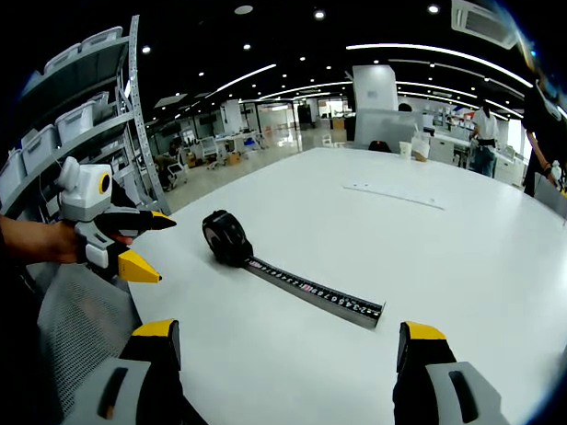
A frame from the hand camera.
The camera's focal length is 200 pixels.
What's the camera depth reading for the surface at (210,151)? Report lengths in metres.
Answer: about 4.63 m
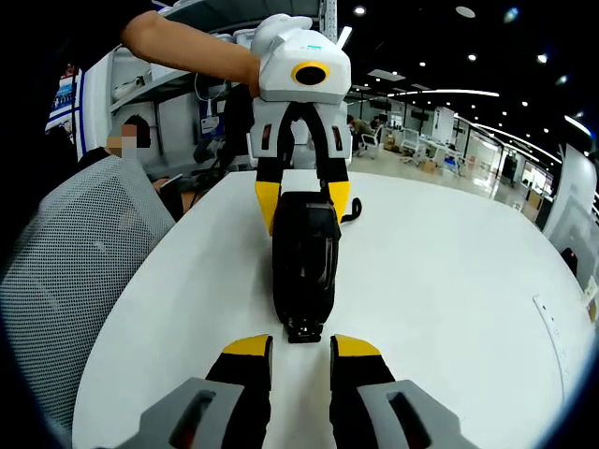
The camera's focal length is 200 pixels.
What's the camera depth reading for the surface at (457,166)? Report lengths in metres.
Answer: about 3.35 m
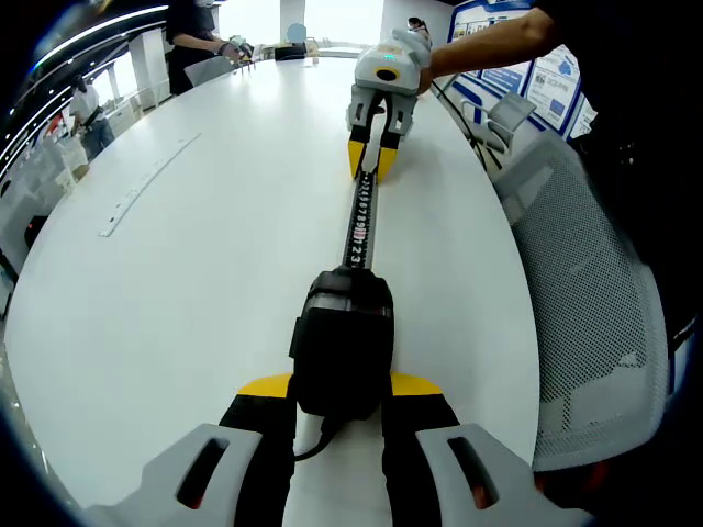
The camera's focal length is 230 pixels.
What's the camera depth reading for the surface at (337,112)? Report lengths in metres.
Answer: about 0.44 m
